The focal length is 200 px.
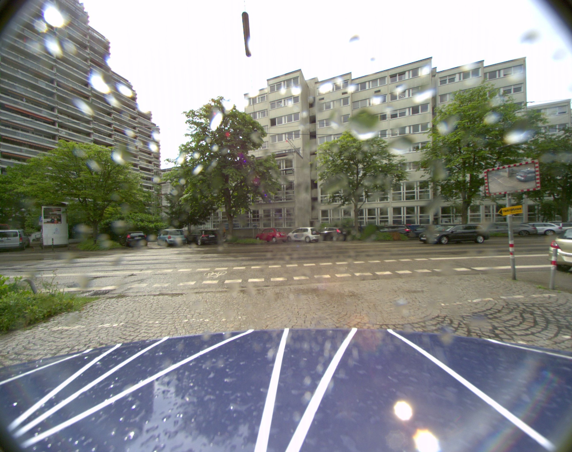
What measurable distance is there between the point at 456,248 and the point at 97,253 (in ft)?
84.0

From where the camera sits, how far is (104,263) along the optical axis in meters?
10.5

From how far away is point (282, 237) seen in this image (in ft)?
64.0

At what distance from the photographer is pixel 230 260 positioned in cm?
1018

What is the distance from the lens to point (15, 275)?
26.8 ft

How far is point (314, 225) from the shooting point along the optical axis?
35.2 meters

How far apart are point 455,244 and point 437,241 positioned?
112cm

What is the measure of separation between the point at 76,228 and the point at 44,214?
9.45ft

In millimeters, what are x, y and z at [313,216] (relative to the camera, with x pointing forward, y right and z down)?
(35089, 4663, -2099)

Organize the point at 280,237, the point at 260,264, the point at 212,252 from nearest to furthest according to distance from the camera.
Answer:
the point at 260,264 < the point at 212,252 < the point at 280,237

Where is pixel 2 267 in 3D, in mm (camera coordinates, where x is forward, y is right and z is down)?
(10069, -14277, 1980)

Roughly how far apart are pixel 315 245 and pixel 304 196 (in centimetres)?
1529

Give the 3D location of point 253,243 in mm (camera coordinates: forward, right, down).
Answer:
(18262, -3018, 1414)

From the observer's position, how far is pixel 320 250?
13322 millimetres

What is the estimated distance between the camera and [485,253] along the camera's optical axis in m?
10.7

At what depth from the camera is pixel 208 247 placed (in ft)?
57.6

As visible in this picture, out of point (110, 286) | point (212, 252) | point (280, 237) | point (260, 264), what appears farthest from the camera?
point (280, 237)

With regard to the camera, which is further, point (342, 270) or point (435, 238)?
point (435, 238)

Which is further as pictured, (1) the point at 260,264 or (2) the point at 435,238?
(2) the point at 435,238

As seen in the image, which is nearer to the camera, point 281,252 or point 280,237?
point 281,252

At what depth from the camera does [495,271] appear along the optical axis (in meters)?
7.29

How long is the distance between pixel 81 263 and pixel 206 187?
9234mm

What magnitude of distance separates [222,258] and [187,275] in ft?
11.0
